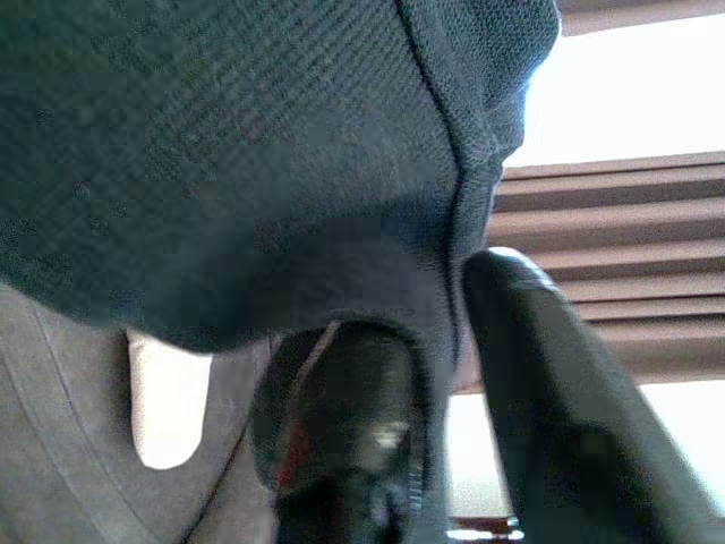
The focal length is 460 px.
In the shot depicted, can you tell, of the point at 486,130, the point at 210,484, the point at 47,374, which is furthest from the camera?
the point at 210,484

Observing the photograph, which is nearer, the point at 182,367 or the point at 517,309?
the point at 517,309

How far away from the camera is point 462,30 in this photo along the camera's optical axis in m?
0.101

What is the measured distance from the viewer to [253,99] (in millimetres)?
69

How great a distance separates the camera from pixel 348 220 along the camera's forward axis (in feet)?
0.297

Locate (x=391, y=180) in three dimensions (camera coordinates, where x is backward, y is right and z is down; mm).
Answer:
(-97, 6, -19)

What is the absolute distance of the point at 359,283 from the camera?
7.1cm

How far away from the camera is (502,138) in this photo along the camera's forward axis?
111mm

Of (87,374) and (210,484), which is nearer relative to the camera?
(87,374)

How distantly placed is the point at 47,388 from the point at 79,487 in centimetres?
14.2

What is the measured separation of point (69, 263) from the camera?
0.067 metres

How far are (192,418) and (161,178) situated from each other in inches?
23.23

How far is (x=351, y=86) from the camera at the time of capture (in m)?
0.081

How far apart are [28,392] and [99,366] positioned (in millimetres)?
73

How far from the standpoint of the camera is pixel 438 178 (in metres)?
0.107

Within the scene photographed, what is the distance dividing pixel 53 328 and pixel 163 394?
14.3cm

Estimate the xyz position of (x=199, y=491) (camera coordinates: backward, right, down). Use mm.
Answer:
(-720, -259, 349)

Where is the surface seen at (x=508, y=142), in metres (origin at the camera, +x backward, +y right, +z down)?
(-0.113, 0.036, -0.031)

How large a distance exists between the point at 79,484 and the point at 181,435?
13.7cm

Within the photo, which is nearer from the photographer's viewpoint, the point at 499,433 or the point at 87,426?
the point at 499,433

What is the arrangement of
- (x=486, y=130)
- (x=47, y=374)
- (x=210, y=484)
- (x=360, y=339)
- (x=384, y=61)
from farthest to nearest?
(x=210, y=484)
(x=47, y=374)
(x=486, y=130)
(x=384, y=61)
(x=360, y=339)

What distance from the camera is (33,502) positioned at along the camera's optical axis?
0.581 metres
